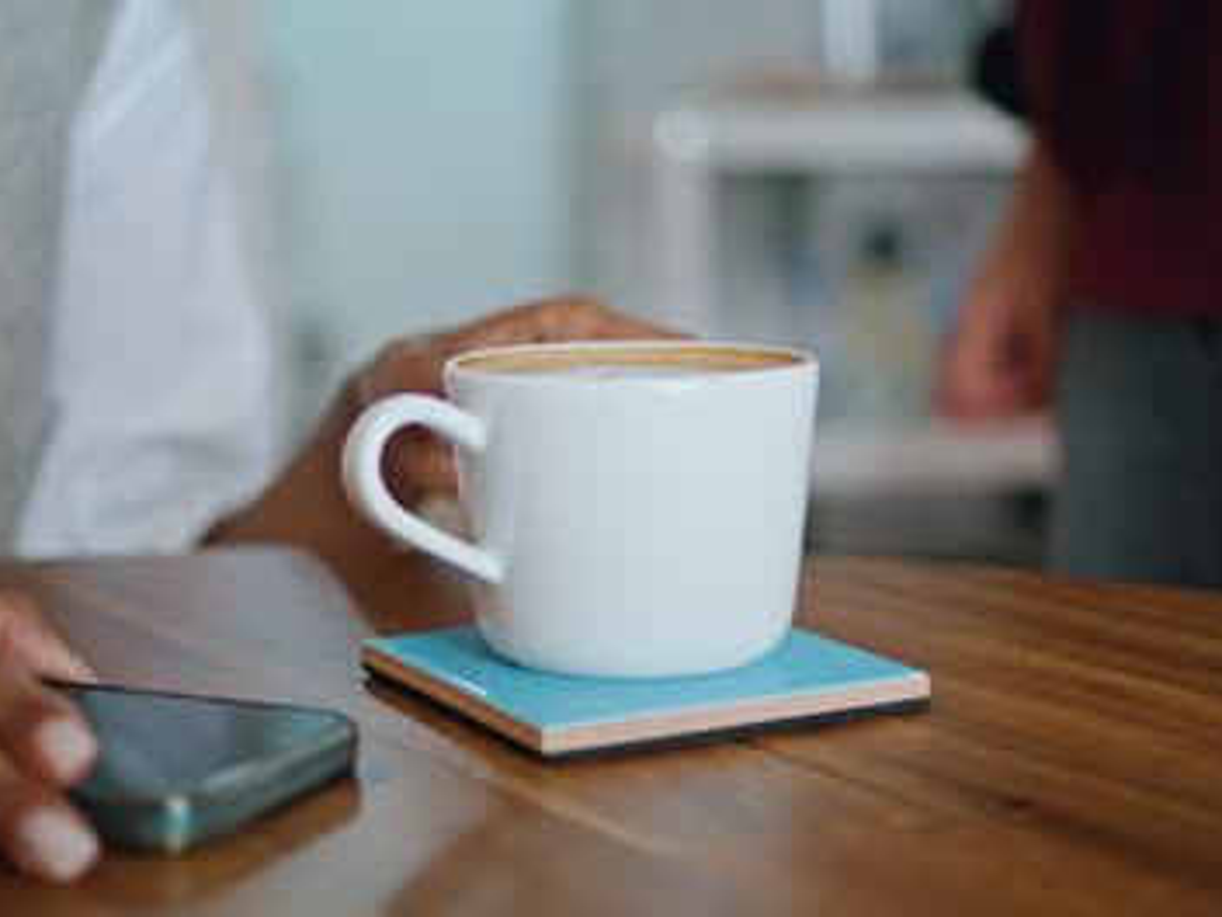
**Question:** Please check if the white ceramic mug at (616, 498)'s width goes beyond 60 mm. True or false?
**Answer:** true

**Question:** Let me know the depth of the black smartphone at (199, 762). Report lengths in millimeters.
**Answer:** 521 mm

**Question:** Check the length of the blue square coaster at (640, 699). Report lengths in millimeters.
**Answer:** 134 mm

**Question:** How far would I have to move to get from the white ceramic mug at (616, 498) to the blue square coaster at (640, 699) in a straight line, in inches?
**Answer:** 1.9 in

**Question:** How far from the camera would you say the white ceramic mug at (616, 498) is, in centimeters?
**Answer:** 58.6 cm

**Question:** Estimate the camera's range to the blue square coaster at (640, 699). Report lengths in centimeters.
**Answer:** 57.8 cm

